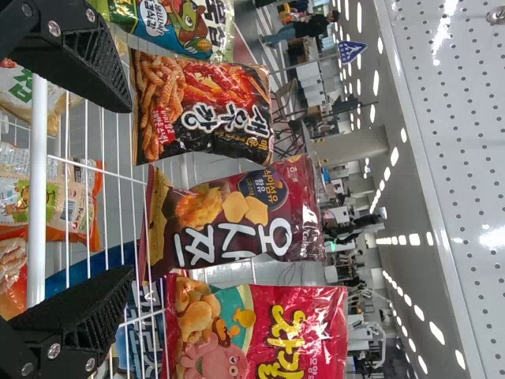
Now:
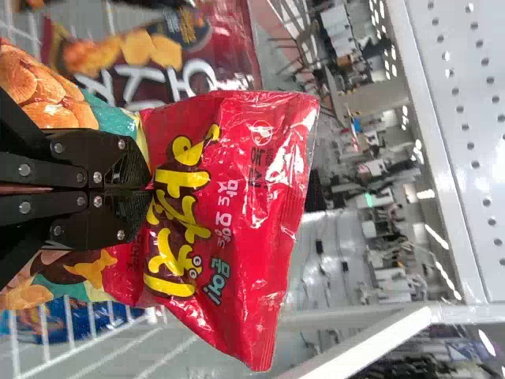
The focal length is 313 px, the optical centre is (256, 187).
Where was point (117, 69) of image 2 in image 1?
[218, 224]
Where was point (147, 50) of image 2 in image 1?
[243, 210]
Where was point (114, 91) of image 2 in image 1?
[214, 242]
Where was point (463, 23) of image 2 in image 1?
[477, 222]
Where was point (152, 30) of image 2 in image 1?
[246, 191]
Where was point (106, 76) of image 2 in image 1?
[210, 231]
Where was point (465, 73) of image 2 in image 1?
[480, 257]
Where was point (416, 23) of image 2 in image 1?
[445, 214]
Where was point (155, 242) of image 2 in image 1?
out of view
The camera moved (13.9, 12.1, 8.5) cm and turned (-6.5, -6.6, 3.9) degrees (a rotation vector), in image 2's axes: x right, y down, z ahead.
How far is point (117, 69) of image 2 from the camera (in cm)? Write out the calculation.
Same point in image 1: (218, 224)
Lens distortion: small
With the camera's turn undone = (218, 224) rotated by (6.5, 6.6, -3.9) degrees = (256, 189)
Shift in x = 256 − 117 = 139 px
Pixels from centre = 256 − 256 = 0 px
Depth = (focal length × move right − pixels from centre × move ahead) / shift = (313 × 13.9 − 0 × 8.5) / 139 = (4350.7 − 0) / 139 = 4350.7 / 139 = 31.3 cm
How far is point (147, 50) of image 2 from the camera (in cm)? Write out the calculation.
Same point in image 1: (243, 210)
Lens distortion: small
With the camera's turn undone = (243, 210) rotated by (6.5, 6.6, -3.9) degrees = (279, 174)
Shift in x = 279 − 147 = 132 px
Pixels from centre = 279 − 256 = 23 px
Depth = (focal length × move right − pixels from centre × move ahead) / shift = (313 × 13.9 − 23 × 8.5) / 132 = (4350.7 − 195.5) / 132 = 4155.2 / 132 = 31.5 cm
